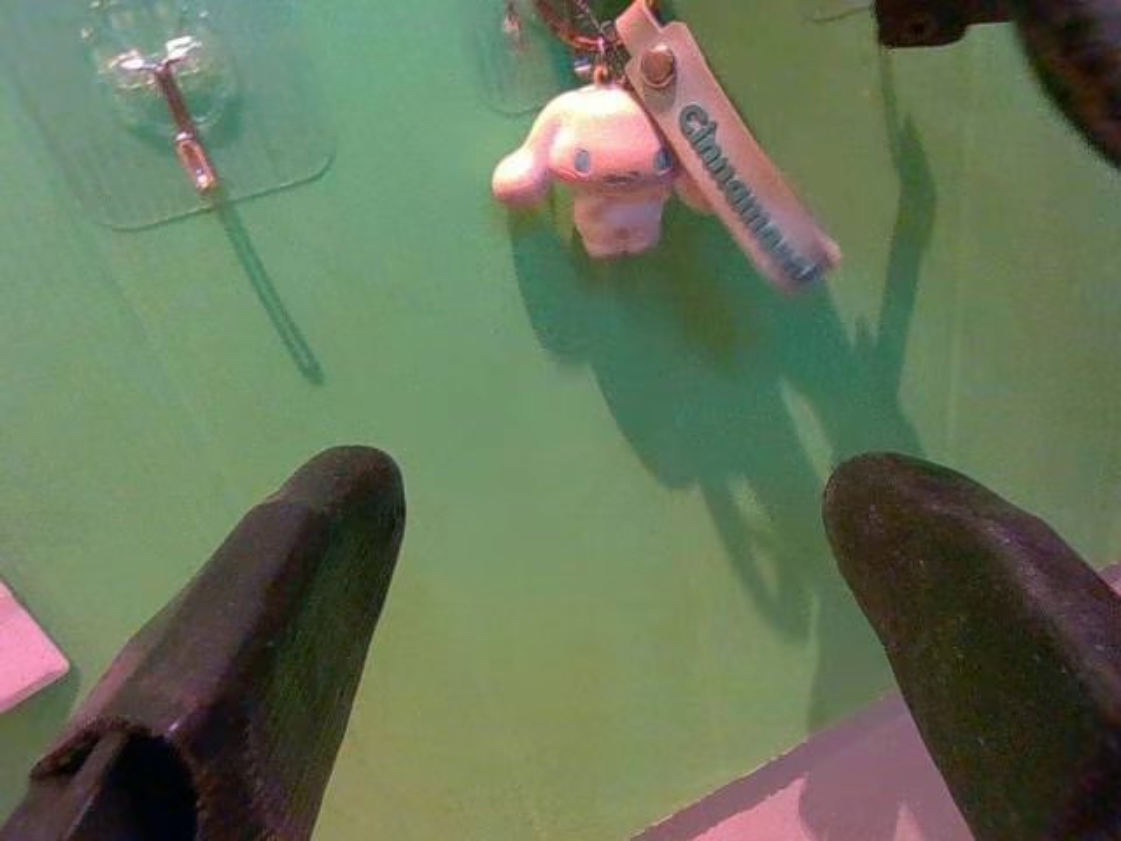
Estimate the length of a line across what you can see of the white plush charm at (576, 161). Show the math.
Real span ~ 4.1 cm
Edge pixels: (543, 112), (638, 253)
Span in pixels = sqrt((638 - 543)**2 + (253 - 112)**2) = 170 px
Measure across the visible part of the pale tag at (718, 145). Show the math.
Real span ~ 1.4 cm
Edge pixels: (686, 168), (745, 128)
Span in pixels = sqrt((745 - 686)**2 + (168 - 128)**2) = 71 px
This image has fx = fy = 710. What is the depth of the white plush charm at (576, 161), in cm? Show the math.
Distance from the camera = focal length * real span / span in pixels = 710 * 4.1 / 170 = 17.1 cm
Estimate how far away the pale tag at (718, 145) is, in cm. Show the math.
Distance from the camera = focal length * real span / span in pixels = 710 * 1.4 / 71 = 14.0 cm
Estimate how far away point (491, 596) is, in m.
0.23
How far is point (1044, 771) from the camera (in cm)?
6.3
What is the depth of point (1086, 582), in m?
0.07
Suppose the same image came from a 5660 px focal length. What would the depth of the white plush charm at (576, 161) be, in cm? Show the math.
Distance from the camera = focal length * real span / span in pixels = 5660 * 4.1 / 170 = 136.5 cm
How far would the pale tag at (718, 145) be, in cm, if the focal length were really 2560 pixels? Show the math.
Distance from the camera = focal length * real span / span in pixels = 2560 * 1.4 / 71 = 50.5 cm
